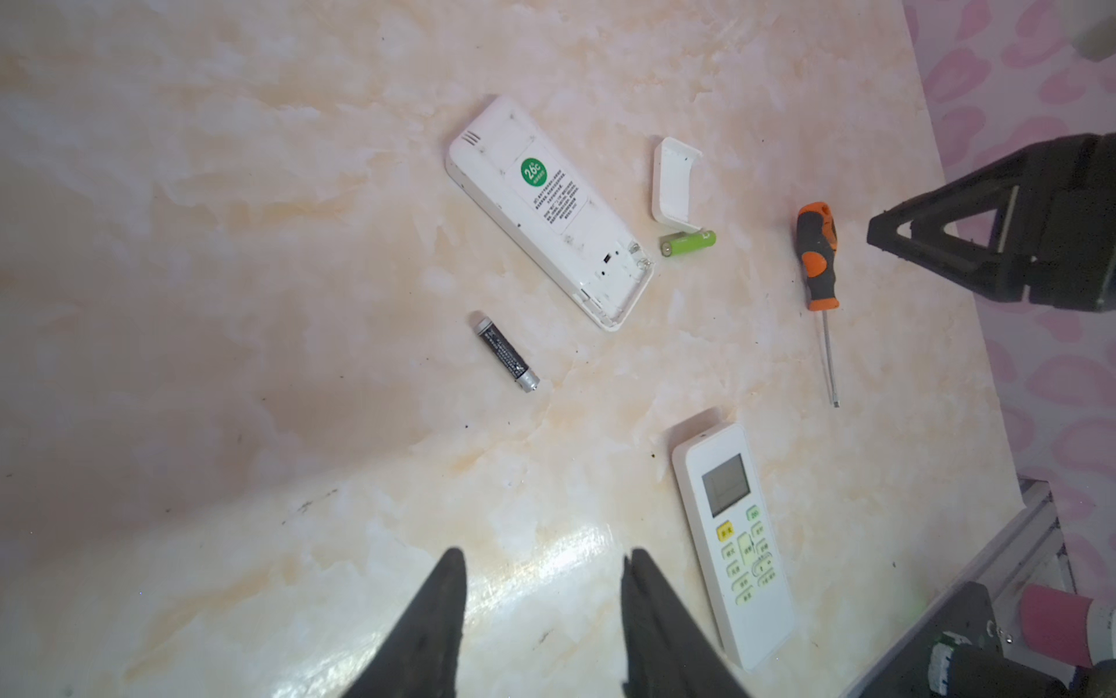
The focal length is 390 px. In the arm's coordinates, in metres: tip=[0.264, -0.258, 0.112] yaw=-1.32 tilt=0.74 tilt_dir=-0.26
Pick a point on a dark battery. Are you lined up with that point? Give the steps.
Dark battery: at (506, 352)
Going straight down, the gripper lands at: (449, 498)
Gap right in the image ≈ 0.024 m
Gap up in the image ≈ 0.066 m
Image right, in the arm's axes = (cos(yaw), sin(yaw)) = (cos(-1.32), sin(-1.32)) = (0.248, -0.969)
Image up, in the arm's axes = (-sin(yaw), cos(yaw)) = (0.969, 0.248)
Move = gap right · image right + gap up · image up = 0.024 · (0.248, -0.969) + 0.066 · (0.969, 0.248) = (0.070, -0.007) m
New position = tip + move = (0.264, -0.258) + (0.070, -0.007) = (0.334, -0.265) m
Length of the move = √(0.070² + (-0.007)²) = 0.070 m
Lined up (within 0.02 m)? 0.070 ≥ 0.02, so no
